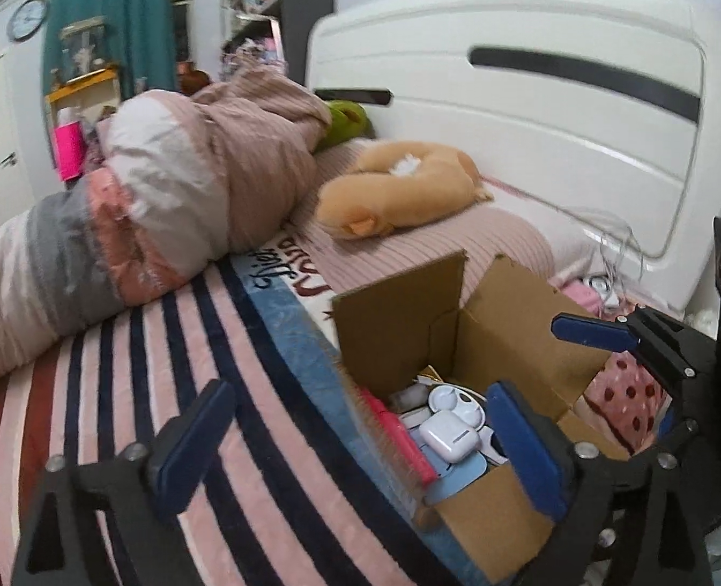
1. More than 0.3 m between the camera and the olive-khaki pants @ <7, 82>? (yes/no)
Not in frame
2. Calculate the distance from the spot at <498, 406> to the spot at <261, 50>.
2.209 m
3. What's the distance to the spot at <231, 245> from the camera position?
0.614 m
